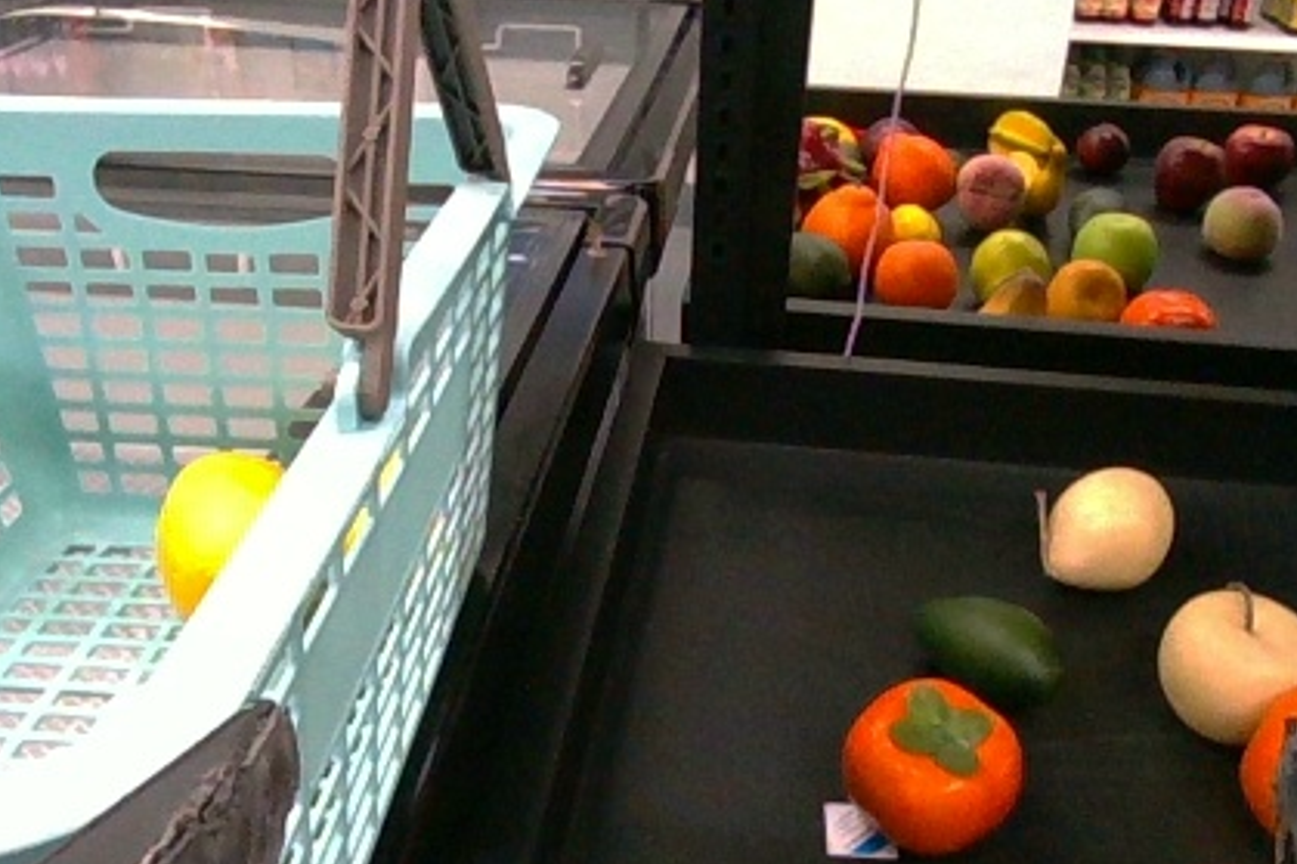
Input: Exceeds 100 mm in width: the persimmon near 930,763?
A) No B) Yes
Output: A) No
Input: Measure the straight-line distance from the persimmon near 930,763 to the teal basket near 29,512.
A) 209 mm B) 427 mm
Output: B) 427 mm
